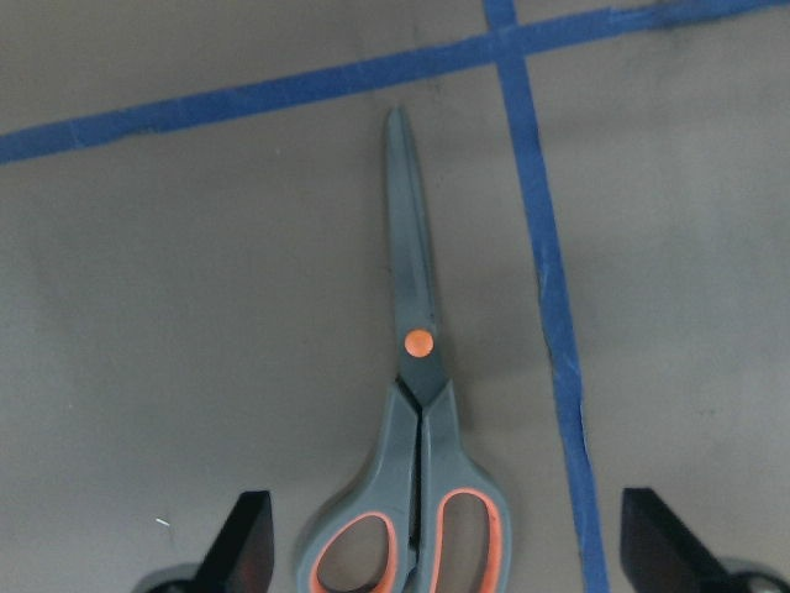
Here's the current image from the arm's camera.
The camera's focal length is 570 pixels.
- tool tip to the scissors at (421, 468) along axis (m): 0.050
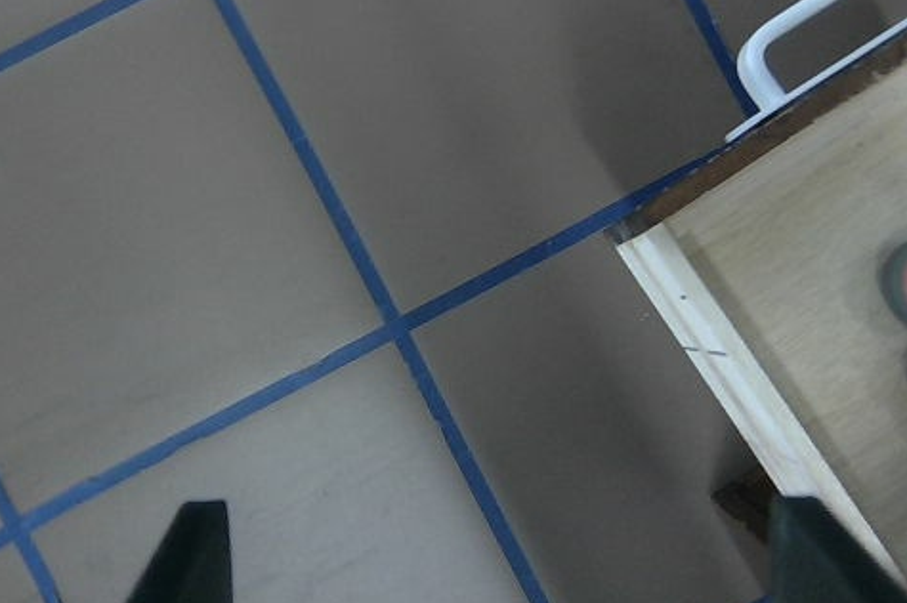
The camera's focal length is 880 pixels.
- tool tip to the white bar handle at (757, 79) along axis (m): 0.221
